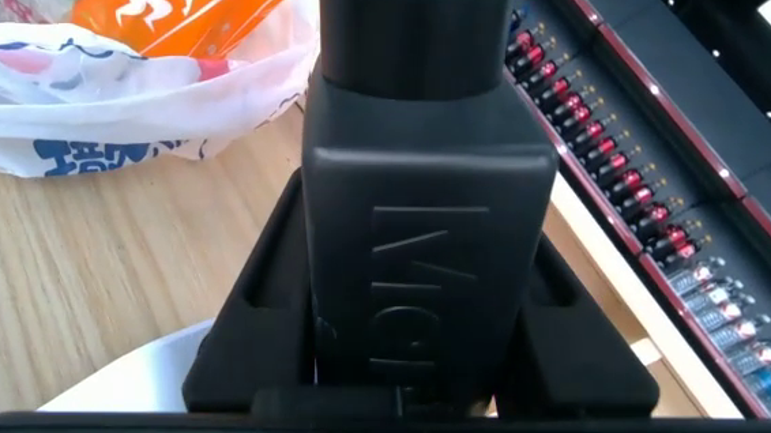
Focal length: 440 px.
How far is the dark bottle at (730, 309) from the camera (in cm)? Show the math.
Real span: about 21.9 cm
Edge pixels: (700, 324), (753, 298)
Span in pixels = sqrt((753 - 700)^2 + (324 - 298)^2) = 59 px
Distance from the camera = focal length * real span / span in pixels = 440 * 21.9 / 59 = 163.3 cm
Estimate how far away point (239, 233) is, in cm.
25.8
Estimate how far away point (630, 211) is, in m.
1.806
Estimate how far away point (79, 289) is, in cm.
15.9
